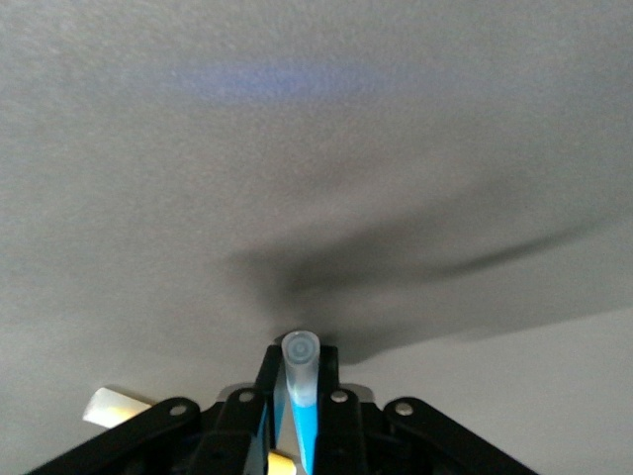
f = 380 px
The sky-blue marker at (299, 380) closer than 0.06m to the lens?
no
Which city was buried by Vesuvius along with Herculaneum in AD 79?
Pompeii was buried along with Herculaneum.
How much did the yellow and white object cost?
The photo doesn't show its price, so I can't tell.
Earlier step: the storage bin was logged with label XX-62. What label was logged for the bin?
XX-62
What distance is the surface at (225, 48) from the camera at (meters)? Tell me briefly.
Approximately 0.079m.
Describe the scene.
A black gripper is at the bottom of the view, with a bright blue marker-like tube with a clear, pale end between its fingers. A yellow and white object lies partly hidden behind the gripper. The plain grey surface has a dark shadow across it and a faint bluish patch of light near the top.
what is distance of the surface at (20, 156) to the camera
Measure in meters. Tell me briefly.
About 0.097m from the camera.
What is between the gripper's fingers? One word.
Marker
